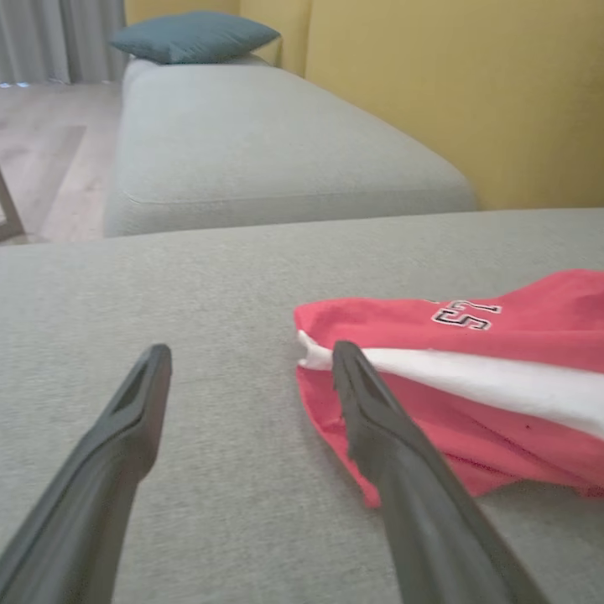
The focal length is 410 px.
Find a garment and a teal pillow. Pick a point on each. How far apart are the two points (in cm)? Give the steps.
Garment: at (594, 382), depth ~ 16.0 cm
Teal pillow: at (202, 36), depth ~ 139.6 cm
Difference in the image plane ~ 105.2 cm
Depth difference = 139.6 - 16.0 = 123.6 cm
Straight-line distance = sqrt(difference in the image plane**2 + depth difference**2) = sqrt(105.2**2 + 123.6**2) = 162.3 cm
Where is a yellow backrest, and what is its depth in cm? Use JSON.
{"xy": [571, 95], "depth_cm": 50.9}
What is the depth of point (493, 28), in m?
0.602
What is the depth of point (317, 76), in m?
1.291
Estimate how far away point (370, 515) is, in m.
0.167
